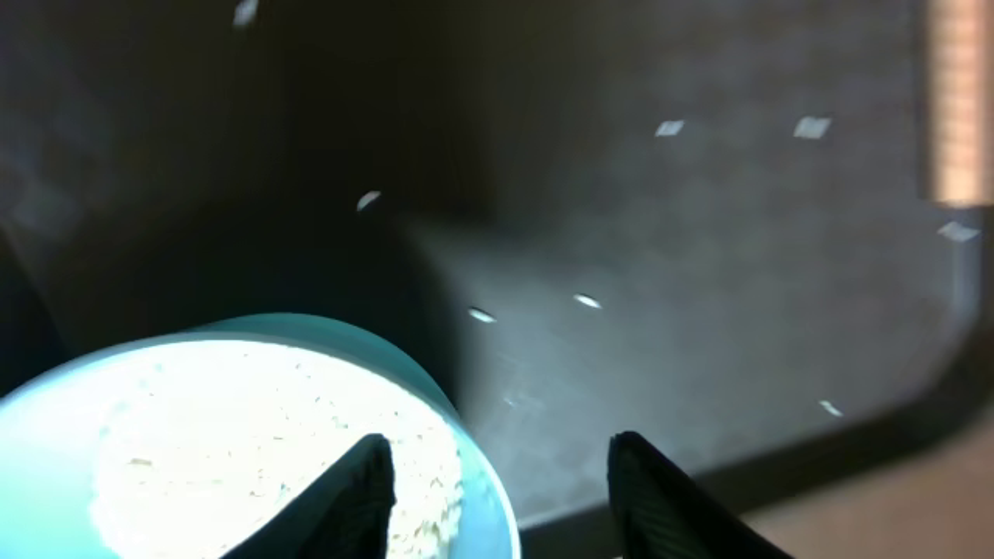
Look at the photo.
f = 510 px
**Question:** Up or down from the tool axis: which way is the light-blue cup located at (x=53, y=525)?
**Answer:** down

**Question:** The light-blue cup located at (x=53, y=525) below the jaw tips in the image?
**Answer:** Yes

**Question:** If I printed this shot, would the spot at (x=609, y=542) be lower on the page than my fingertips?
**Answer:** Yes

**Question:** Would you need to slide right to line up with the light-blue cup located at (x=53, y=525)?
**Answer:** No

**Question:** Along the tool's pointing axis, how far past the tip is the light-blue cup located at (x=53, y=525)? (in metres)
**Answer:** 0.013

